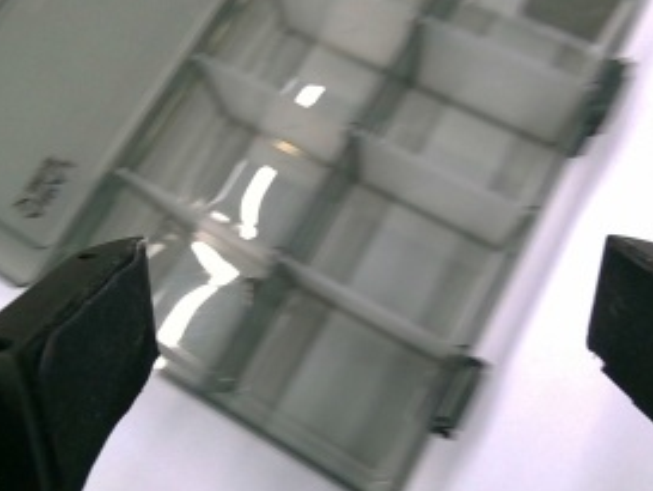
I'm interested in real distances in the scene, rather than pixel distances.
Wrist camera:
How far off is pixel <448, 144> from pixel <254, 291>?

~9.7cm

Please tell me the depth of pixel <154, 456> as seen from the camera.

~18.7cm

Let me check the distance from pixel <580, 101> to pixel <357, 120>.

~7.5cm

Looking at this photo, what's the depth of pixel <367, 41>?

~20.8cm

